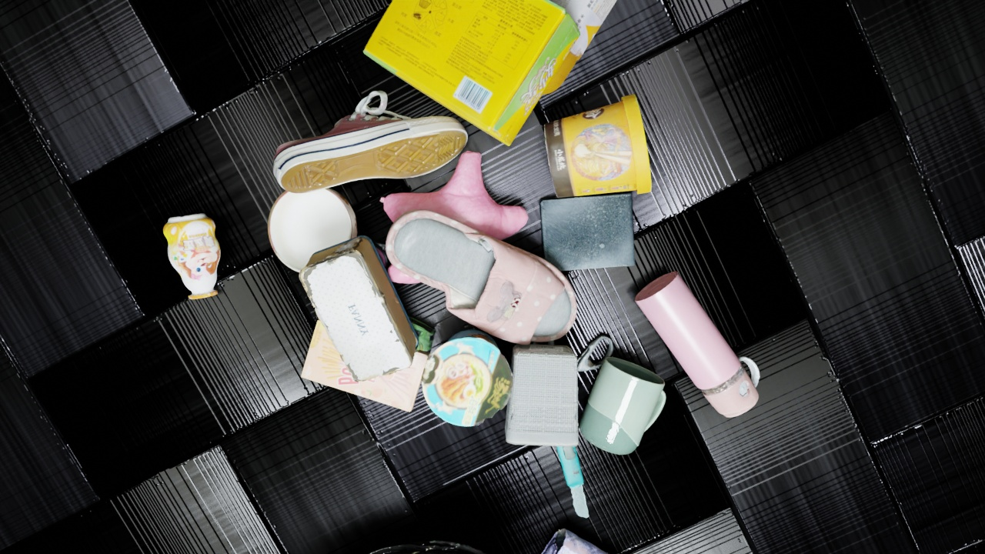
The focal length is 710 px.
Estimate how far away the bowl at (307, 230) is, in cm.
90.4
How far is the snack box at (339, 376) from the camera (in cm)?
95.3
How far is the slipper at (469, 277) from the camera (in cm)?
86.3
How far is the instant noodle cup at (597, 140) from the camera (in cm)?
86.2
